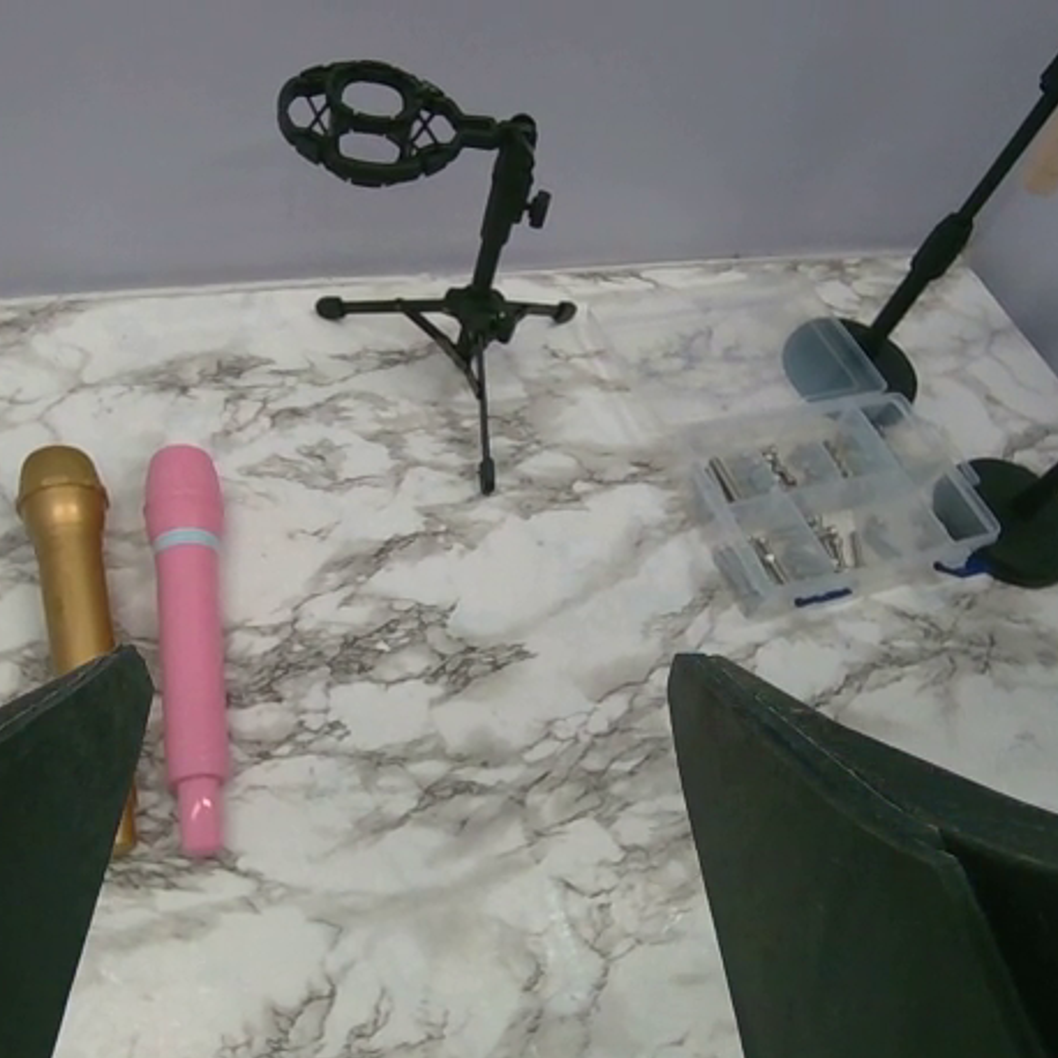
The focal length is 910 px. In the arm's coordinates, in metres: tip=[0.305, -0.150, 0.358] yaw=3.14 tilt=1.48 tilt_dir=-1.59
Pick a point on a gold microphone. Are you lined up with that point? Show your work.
Gold microphone: at (63, 497)
Where the gripper would land if lowered straight down: (306, 1009)
Offset right in the picture: about -0.158 m
Offset up in the picture: about 0.246 m
Picture right, in the arm's axes = (cos(yaw), sin(yaw)) = (cos(3.14), sin(3.14)) = (-1.000, 0.002)
Picture up, in the arm's axes = (-sin(yaw), cos(yaw)) = (-0.002, -1.000)
Move = offset right * picture right + offset up * picture up = -0.158 * (-1.000, 0.002) + 0.246 * (-0.002, -1.000) = (0.158, -0.246) m
New position = tip + move = (0.305, -0.150) + (0.158, -0.246) = (0.463, -0.396) m
Length of the move = sqrt(0.158^2 + (-0.246)^2) = 0.292 m
Lined up (within 0.02 m)? 0.292 >= 0.02, so no
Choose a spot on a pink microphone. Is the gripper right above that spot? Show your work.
Pink microphone: at (181, 509)
Where the gripper would land if lowered straight down: (306, 1009)
Offset right in the picture: about -0.094 m
Offset up in the picture: about 0.246 m
Picture right, in the arm's axes = (cos(yaw), sin(yaw)) = (cos(3.14), sin(3.14)) = (-1.000, 0.002)
Picture up, in the arm's axes = (-sin(yaw), cos(yaw)) = (-0.002, -1.000)
Move = offset right * picture right + offset up * picture up = -0.094 * (-1.000, 0.002) + 0.246 * (-0.002, -1.000) = (0.094, -0.246) m
New position = tip + move = (0.305, -0.150) + (0.094, -0.246) = (0.399, -0.396) m
Length of the move = sqrt(0.094^2 + (-0.246)^2) = 0.263 m
Lined up (within 0.02 m)? 0.263 >= 0.02, so no
